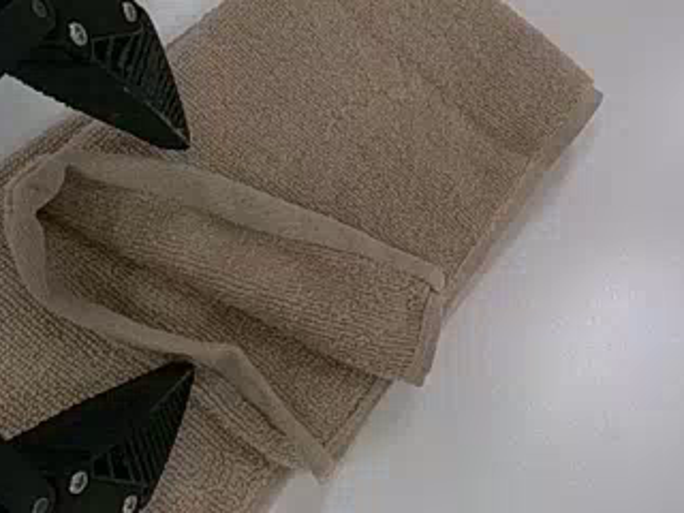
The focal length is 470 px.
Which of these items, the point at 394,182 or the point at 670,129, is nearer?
the point at 394,182

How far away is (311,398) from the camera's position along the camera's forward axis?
0.198 m

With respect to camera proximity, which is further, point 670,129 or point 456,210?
point 670,129

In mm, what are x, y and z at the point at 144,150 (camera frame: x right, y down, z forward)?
(-86, -46, 206)

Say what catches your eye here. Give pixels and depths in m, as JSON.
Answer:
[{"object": "towel", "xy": [263, 289], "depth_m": 0.192}]

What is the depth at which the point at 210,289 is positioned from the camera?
0.637 feet

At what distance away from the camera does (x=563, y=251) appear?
25.1cm

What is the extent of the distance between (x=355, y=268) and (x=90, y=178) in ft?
0.377

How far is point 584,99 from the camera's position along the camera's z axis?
0.243 meters

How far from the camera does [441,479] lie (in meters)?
0.208

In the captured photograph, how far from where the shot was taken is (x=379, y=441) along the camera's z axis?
205 millimetres

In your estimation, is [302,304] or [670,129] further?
[670,129]

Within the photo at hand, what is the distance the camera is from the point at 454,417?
0.216m

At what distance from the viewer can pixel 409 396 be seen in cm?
21.3

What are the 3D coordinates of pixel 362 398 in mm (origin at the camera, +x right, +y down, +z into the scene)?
(9, 62, 204)

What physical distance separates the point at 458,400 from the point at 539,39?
0.197 m

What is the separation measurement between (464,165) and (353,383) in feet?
0.399

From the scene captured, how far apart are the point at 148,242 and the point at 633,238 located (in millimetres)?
263
